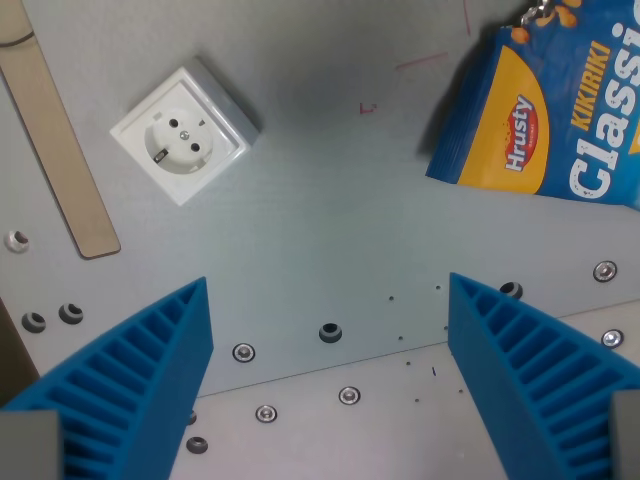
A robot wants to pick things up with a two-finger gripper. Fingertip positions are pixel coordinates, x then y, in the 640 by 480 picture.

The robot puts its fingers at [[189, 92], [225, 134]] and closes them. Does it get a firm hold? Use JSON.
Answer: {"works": false, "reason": "too_narrow"}

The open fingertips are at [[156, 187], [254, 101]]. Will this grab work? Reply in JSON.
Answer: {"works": true}

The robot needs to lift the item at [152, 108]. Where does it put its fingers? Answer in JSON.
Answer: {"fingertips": [[140, 174], [240, 84]]}

